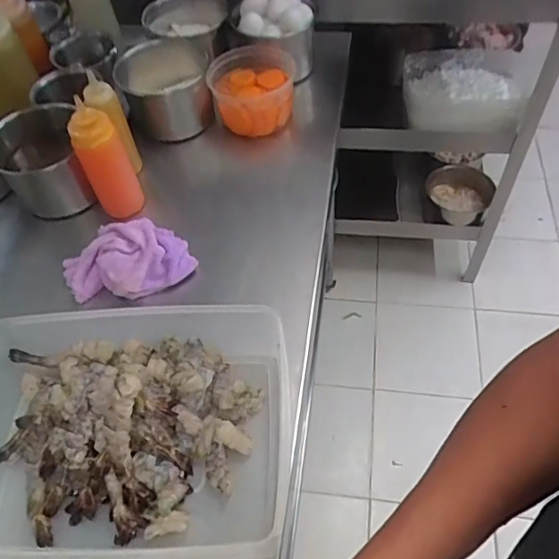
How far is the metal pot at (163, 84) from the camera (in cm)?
87.9
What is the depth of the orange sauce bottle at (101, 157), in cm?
75.0
